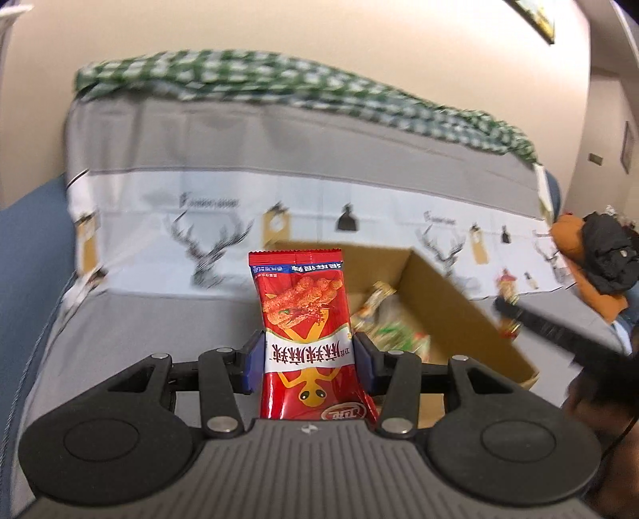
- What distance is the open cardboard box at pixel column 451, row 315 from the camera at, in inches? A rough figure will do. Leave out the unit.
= 18
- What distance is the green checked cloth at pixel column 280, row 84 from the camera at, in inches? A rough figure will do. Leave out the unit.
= 23
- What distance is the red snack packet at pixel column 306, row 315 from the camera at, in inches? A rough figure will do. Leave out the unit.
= 6
